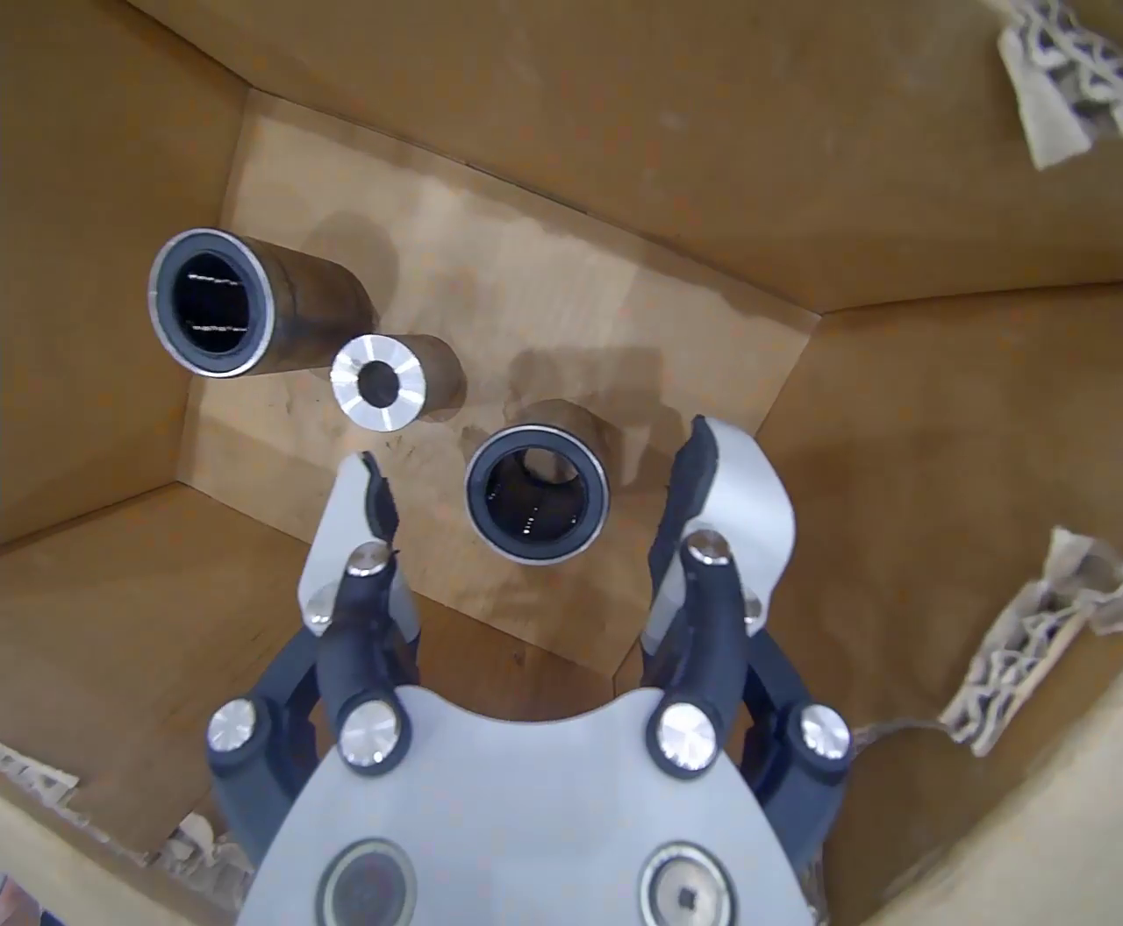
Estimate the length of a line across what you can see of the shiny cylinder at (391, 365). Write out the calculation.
Real span ≈ 3.4 cm
Opposite edges: (380, 335), (413, 420)
Span in pixels = sqrt((413 - 380)^2 + (420 - 335)^2) = 91 px
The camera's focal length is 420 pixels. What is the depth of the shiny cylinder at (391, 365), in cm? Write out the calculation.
Depth = focal length * real span / span in pixels = 420 * 3.4 / 91 = 15.7 cm
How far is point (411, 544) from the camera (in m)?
0.234
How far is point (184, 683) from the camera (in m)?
0.146
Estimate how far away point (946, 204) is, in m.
0.072
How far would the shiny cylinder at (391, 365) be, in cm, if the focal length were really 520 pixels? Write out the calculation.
Depth = focal length * real span / span in pixels = 520 * 3.4 / 91 = 19.4 cm
